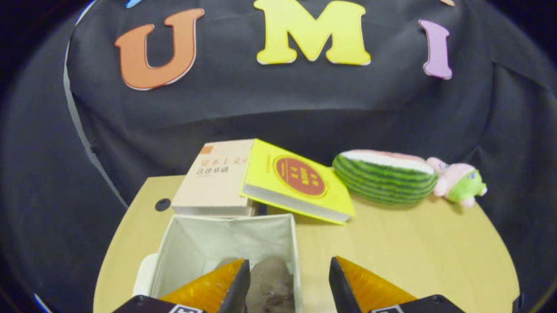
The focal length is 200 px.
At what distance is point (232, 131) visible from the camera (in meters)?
0.65

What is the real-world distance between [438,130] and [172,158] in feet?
3.47

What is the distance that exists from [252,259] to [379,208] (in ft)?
1.18

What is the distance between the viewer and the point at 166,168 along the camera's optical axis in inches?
27.68

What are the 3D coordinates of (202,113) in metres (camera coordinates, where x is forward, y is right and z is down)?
(0.608, -0.244, -0.163)

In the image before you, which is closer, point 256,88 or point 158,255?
point 158,255

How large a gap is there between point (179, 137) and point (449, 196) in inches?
35.53

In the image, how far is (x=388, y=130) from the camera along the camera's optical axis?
0.66 metres

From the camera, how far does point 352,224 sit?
0.43 m

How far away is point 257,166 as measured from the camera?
40.3 cm

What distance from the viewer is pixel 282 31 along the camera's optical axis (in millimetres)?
488

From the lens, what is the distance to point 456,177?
0.42 m

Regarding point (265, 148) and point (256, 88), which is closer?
point (265, 148)

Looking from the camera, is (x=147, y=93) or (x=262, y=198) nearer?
(x=262, y=198)

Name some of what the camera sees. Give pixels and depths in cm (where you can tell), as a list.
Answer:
- cream book (214, 179): 42.0 cm
- grey-brown shoe (269, 305)
- yellow book (299, 182): 42.6 cm
- pink-and-green plush (459, 182): 40.2 cm
- pale wooden table (421, 254): 32.0 cm
- green-striped watermelon toy (383, 175): 41.5 cm

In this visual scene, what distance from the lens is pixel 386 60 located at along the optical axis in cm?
51.6

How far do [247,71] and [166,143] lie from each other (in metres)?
0.39

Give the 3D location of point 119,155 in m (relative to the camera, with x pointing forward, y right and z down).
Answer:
(0.646, -0.662, -0.032)
